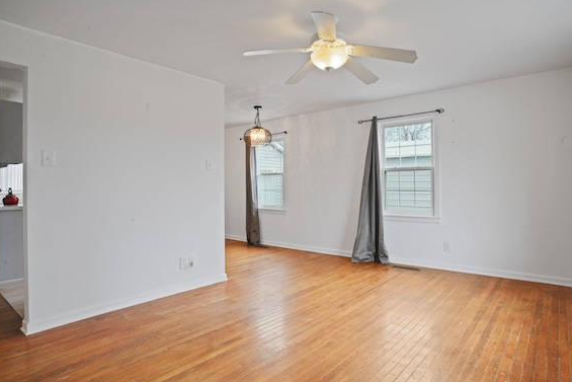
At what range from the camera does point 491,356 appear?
2.27 metres

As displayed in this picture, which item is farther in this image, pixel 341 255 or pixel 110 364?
pixel 341 255

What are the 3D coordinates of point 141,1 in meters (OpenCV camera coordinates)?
(-1.00, -1.31, 2.41)

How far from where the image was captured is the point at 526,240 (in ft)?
13.2

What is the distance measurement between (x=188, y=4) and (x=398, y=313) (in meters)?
3.05

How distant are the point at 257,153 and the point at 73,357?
5086 millimetres

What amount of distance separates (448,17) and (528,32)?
2.82ft

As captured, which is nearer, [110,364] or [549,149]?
[110,364]

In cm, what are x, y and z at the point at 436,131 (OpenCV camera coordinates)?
(212, -84, 471)

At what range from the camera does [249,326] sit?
2.84 m

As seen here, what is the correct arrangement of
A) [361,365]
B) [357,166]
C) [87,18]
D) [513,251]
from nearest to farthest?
[361,365], [87,18], [513,251], [357,166]

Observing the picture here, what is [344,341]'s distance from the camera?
2.53 meters

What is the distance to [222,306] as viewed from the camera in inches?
132

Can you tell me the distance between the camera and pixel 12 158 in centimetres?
451

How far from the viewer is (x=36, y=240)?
2851 millimetres

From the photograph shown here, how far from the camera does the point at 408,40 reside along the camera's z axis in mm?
3003

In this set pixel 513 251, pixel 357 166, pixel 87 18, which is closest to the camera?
pixel 87 18

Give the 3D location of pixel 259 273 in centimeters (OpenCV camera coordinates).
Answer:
(-35, 112, 463)

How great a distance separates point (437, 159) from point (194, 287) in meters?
3.63

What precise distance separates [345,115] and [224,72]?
96.2 inches

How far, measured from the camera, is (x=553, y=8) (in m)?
2.47

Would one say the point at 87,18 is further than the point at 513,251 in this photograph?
No

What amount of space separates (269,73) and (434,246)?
324cm
